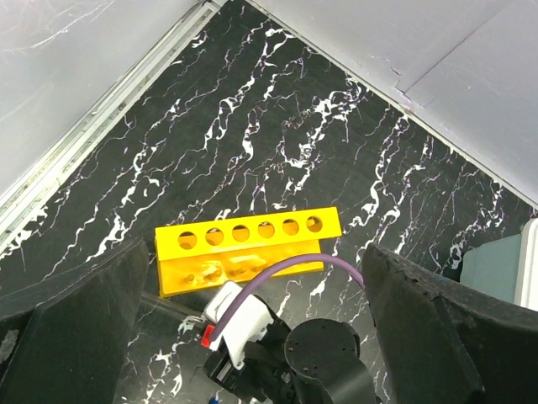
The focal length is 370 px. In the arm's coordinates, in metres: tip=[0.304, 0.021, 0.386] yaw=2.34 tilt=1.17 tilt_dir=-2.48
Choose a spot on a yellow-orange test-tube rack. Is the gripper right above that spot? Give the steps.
Yellow-orange test-tube rack: pixel (216, 250)
Where the gripper would land: (191, 292)
Offset right in the picture ≈ 0.021 m
Offset up in the picture ≈ 0.044 m
Picture right, in the arm's axes = (cos(yaw), sin(yaw)) = (cos(2.34), sin(2.34)) = (-0.696, 0.718)
Picture up, in the arm's axes = (-sin(yaw), cos(yaw)) = (-0.718, -0.696)
Move = offset right × picture right + offset up × picture up = 0.021 × (-0.696, 0.718) + 0.044 × (-0.718, -0.696) = (-0.046, -0.016) m
New position = tip + move = (0.304, 0.021) + (-0.046, -0.016) = (0.258, 0.005) m
Distance to move = √((-0.046)² + (-0.016)²) = 0.049 m
Lined up (within 0.02 m)? 0.049 ≥ 0.02, so no
